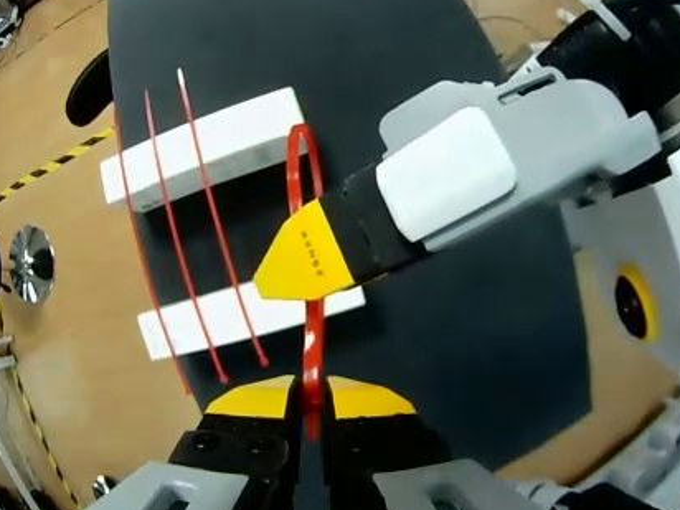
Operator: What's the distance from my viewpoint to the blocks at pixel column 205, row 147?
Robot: roughly 388 millimetres
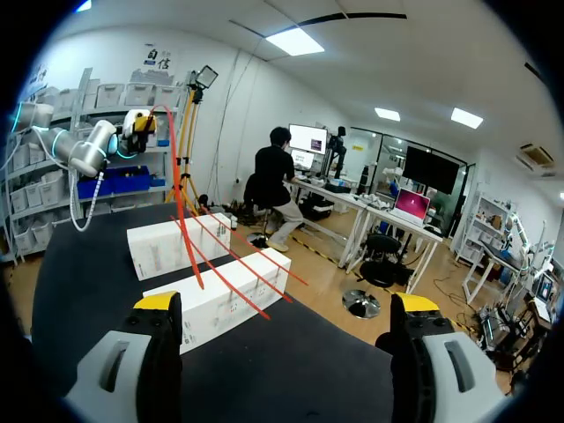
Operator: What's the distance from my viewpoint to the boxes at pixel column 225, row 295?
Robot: roughly 252 millimetres
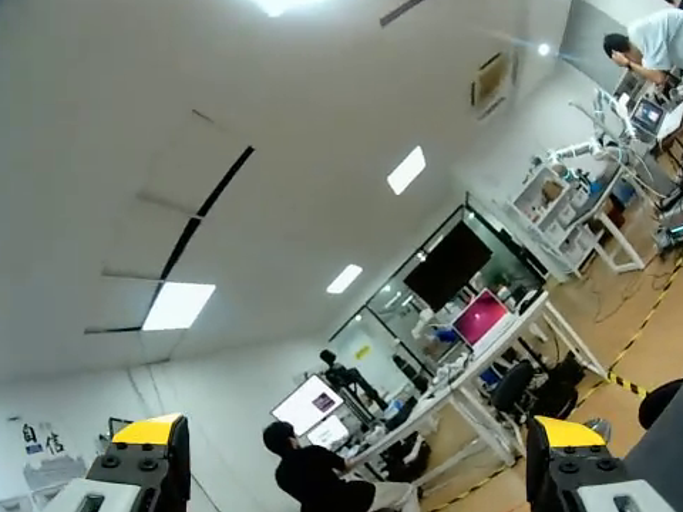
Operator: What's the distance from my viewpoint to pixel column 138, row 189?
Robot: roughly 1426 millimetres
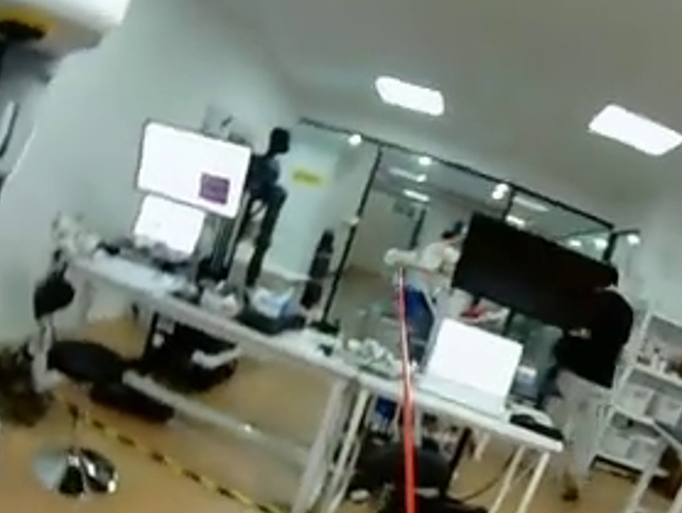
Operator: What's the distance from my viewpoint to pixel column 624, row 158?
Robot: roughly 3851 millimetres
